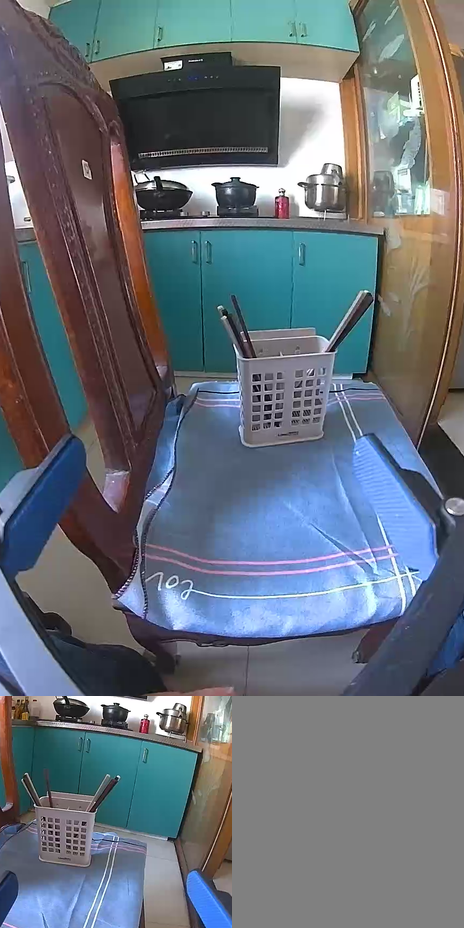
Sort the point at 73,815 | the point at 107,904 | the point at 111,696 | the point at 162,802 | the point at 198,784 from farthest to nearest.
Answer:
the point at 111,696 → the point at 162,802 → the point at 198,784 → the point at 73,815 → the point at 107,904

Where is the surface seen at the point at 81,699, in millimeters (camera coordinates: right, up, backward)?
(-319, 1102, -1747)

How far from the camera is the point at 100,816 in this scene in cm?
163.0

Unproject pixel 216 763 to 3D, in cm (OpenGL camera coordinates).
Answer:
(60.2, 28.7, -108.4)

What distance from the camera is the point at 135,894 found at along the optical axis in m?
0.415

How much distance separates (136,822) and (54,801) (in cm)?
116.3

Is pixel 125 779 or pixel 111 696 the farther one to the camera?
pixel 111 696

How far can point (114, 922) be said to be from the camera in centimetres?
33.9

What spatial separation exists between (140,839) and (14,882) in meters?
1.519

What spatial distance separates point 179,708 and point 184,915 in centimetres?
161.6

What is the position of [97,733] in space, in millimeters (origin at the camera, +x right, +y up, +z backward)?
(-131, 573, -1398)

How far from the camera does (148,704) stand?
1717 mm

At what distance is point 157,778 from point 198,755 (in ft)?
1.207

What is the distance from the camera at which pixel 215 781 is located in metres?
1.053

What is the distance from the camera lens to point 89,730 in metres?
1.395

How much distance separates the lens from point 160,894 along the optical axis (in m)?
1.058

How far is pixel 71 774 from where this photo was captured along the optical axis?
1.525 meters

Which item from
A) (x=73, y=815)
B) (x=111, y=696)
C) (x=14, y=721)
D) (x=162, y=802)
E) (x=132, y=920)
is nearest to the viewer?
(x=132, y=920)

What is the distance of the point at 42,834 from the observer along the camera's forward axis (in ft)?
1.521

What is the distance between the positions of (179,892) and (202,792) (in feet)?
2.144

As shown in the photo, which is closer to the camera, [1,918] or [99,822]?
[1,918]

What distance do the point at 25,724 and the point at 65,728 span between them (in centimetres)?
30.7

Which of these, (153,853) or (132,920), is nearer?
(132,920)
